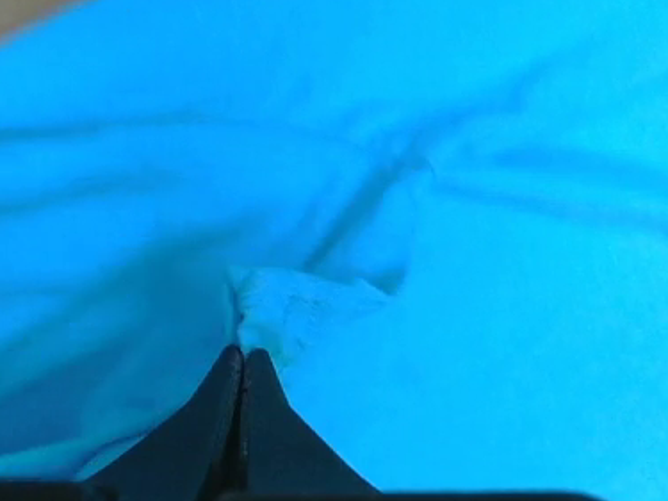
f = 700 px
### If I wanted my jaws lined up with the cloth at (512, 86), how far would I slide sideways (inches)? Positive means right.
3

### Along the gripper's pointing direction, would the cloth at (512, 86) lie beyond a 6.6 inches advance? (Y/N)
N

